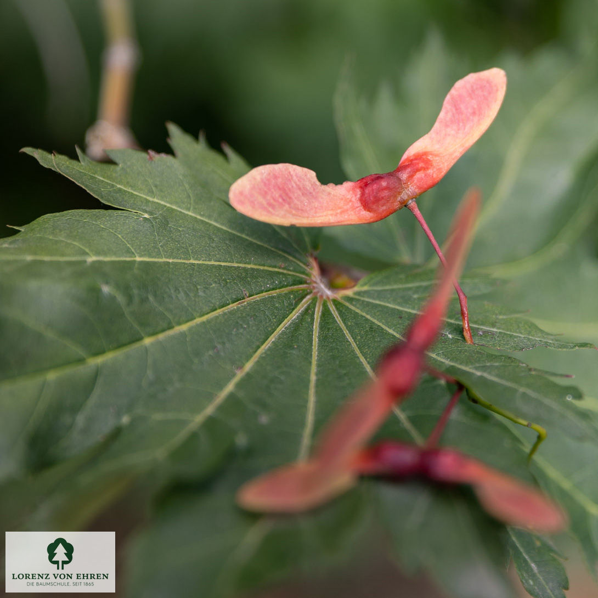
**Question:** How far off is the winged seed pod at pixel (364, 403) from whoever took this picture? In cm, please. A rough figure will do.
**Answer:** 9cm

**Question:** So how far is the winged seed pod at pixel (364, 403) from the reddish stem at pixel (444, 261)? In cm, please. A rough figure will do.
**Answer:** 4cm

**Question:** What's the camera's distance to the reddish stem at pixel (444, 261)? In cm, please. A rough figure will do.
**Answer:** 12cm

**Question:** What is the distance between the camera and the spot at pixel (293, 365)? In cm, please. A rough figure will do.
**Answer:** 11cm

